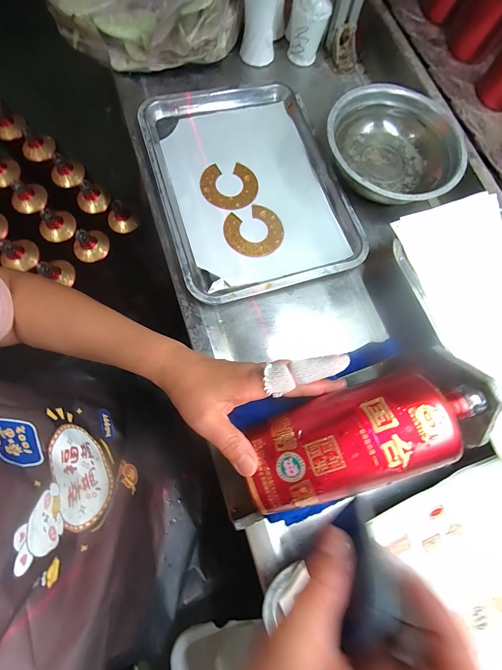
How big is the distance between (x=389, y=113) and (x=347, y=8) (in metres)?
0.208

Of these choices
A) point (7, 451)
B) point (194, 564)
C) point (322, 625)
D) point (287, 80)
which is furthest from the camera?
point (287, 80)

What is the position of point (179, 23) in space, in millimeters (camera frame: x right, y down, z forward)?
(-102, -447, 388)

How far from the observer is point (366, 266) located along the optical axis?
1.362ft

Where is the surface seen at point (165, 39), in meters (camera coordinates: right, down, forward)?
(-0.124, -0.430, 0.393)

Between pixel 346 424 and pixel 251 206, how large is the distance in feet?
1.072

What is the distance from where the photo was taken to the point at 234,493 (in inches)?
11.36

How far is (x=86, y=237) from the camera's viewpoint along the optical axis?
566mm

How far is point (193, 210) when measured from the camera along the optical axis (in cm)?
39.1

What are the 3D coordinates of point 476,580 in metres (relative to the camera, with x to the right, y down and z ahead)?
(0.246, 0.267, 0.294)

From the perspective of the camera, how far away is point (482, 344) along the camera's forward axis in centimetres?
34.1

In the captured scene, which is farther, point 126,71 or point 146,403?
point 126,71

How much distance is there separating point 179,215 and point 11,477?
1.098 feet

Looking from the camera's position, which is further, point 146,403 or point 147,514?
point 146,403

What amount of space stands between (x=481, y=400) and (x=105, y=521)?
33.7cm

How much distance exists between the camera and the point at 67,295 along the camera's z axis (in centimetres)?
29.5

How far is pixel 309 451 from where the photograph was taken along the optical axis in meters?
0.212

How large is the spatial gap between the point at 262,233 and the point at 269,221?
23mm

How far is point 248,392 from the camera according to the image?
0.228m

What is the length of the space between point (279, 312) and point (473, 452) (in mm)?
287

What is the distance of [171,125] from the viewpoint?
420mm

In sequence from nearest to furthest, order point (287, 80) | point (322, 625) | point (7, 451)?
point (322, 625) < point (7, 451) < point (287, 80)

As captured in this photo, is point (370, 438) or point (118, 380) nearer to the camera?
point (370, 438)
